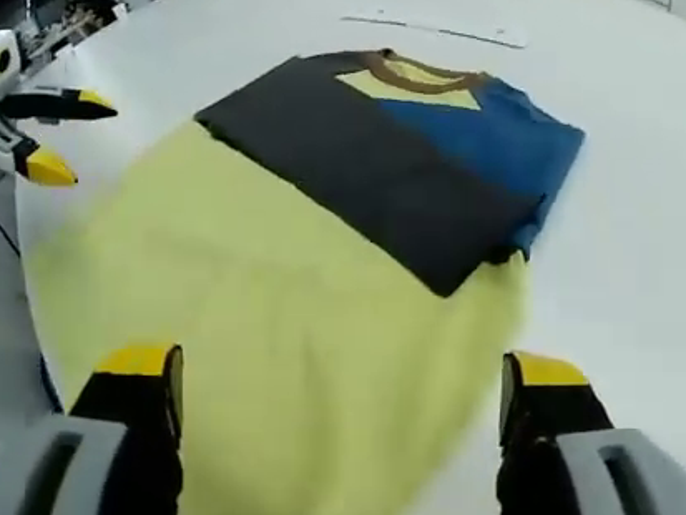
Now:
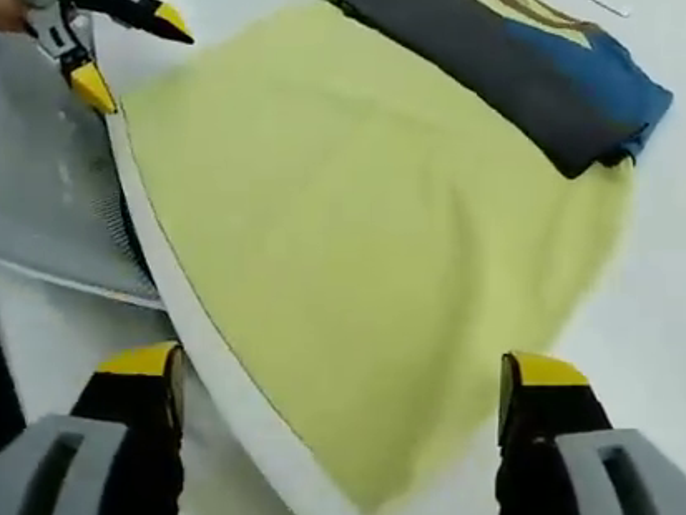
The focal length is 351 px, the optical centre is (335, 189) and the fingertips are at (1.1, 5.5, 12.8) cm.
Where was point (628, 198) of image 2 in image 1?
[518, 304]
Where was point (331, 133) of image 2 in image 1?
[191, 292]
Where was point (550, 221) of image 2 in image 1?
[419, 358]
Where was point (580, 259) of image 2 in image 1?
[455, 396]
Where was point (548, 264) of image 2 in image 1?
[414, 410]
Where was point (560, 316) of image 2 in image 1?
[429, 465]
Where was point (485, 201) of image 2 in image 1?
[341, 350]
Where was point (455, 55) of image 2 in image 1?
[317, 168]
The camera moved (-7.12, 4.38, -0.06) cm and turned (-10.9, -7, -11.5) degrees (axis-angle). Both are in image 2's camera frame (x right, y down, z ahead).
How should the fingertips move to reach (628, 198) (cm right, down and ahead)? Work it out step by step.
In image 1: (518, 304)
Lens distortion: too large to triangulate
Estimated depth ≈ 16.2 cm
Right of the camera ≈ 18.2 cm
Down from the camera ≈ 0.6 cm
Offset = (right, down, depth) − fingertips = (18.2, 0.6, 16.2) − (1.1, 5.5, 12.8) = (17.1, -4.9, 3.4) cm
Between the fingers? no
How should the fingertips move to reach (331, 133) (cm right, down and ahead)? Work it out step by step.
In image 1: (191, 292)
Lens distortion: too large to triangulate
Estimated depth ≈ 22.0 cm
Right of the camera = (x − centre x) × depth ÷ focal length = (331 − 335) × 22.0 ÷ 351 = -0.3 cm
Down from the camera = (y − centre y) × depth ÷ focal length = (133 − 189) × 22.0 ÷ 351 = -3.5 cm
Offset = (right, down, depth) − fingertips = (-0.3, -3.5, 22.0) − (1.1, 5.5, 12.8) = (-1.4, -9.0, 9.2) cm
Between the fingers? no
